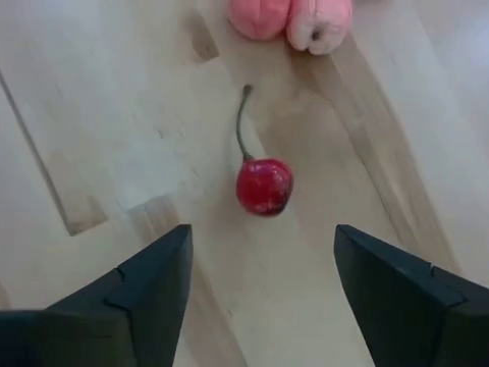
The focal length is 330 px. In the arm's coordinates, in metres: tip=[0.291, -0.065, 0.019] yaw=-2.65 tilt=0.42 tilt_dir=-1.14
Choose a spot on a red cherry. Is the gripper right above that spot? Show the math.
Red cherry: at (264, 186)
Spot straight below the gripper: (266, 232)
Error right in the image ≈ -0.003 m
Error up in the image ≈ 0.018 m
Image right, in the arm's axes = (cos(yaw), sin(yaw)) = (cos(-2.65), sin(-2.65)) = (-0.882, -0.472)
Image up, in the arm's axes = (-sin(yaw), cos(yaw)) = (0.472, -0.882)
Move = error right × image right + error up × image up = -0.003 × (-0.882, -0.472) + 0.018 × (0.472, -0.882) = (0.011, -0.014) m
Target = tip + move = (0.291, -0.065) + (0.011, -0.014) = (0.302, -0.079) m
Distance to move = √(0.011² + (-0.014)²) = 0.018 m
Lined up (within 0.02 m)? 0.018 < 0.02, so yes
